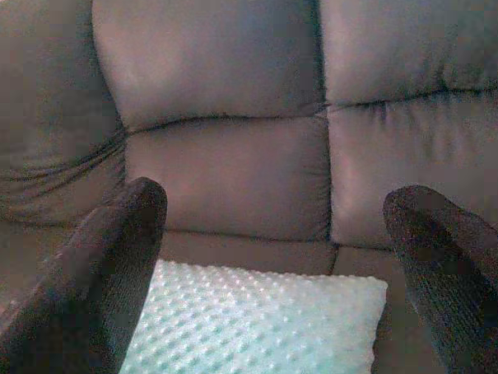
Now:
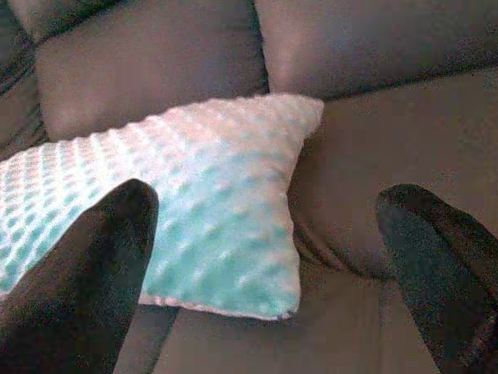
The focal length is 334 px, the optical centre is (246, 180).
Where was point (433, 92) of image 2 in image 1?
hidden
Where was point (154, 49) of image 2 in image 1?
[238, 174]
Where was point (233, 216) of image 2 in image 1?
out of view
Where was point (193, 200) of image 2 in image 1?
out of view
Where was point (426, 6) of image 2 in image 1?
[471, 206]
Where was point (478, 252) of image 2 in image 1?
on the gripper
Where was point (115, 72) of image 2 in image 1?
[201, 182]
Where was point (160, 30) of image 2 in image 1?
[247, 160]
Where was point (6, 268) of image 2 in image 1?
out of view
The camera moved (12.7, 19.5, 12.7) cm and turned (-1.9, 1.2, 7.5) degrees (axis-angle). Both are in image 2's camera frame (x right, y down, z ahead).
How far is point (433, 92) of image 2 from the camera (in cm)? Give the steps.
Match in image 1: hidden, so can't triangulate
Depth by eye ≈ 41.2 cm
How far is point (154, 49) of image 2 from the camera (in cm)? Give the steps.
Match in image 1: (238, 174)
Lens distortion: small
Corrected for the turn = (238, 174) rotated by (1.9, -1.2, -7.5) degrees = (230, 164)
Disparity in y = 164 − 49 = 115 px
Pixels from centre = 164 − 180 = -16 px
Depth = (focal length × move down − pixels from centre × move ahead) ÷ disparity = (334 × 19.5 − (-16) × 12.7) ÷ 115 = (6513 − (-203.2)) ÷ 115 = 6716.2 ÷ 115 = 58.4 cm
